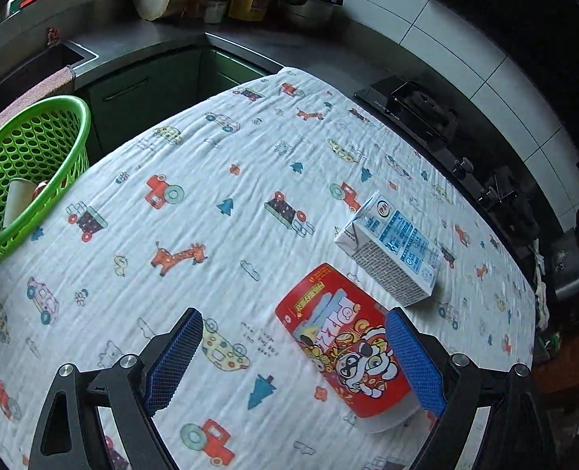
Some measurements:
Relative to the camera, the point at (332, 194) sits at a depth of 28.2 cm.
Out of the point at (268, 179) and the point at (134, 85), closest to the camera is the point at (268, 179).
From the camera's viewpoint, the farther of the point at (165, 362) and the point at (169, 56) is the point at (169, 56).
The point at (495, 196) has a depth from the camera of 47.1 cm.
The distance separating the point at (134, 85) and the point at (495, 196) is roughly 95.2 cm.
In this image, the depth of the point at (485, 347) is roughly 24.9 cm.
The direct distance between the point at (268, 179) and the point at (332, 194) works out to 7.7 cm.
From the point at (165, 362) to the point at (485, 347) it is 39.4 cm.
